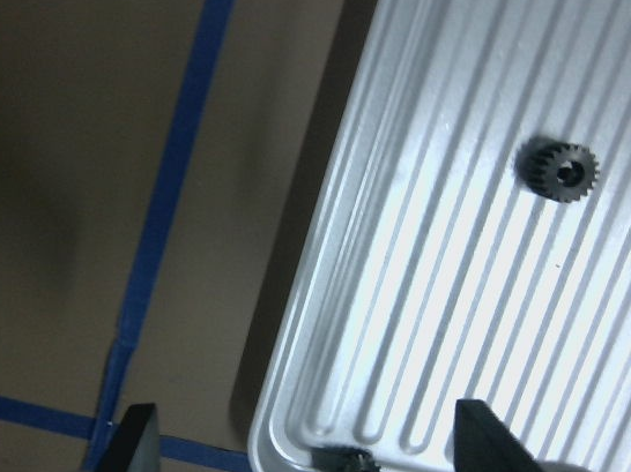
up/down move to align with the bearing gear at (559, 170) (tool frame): Up 7.5 centimetres.
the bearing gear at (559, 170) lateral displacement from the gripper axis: Right 9.7 centimetres.
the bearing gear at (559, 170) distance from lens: 19.6 centimetres.
